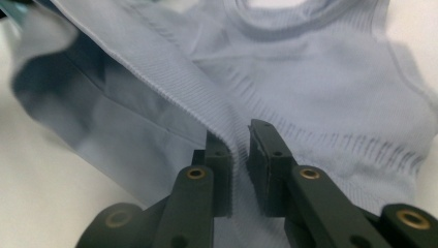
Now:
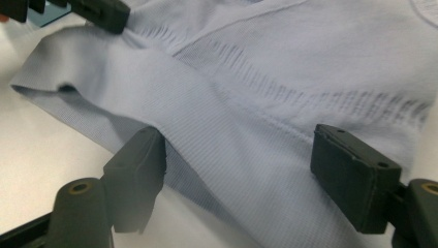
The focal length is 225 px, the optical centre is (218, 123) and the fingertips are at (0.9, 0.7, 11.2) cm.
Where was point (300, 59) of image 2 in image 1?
[305, 103]
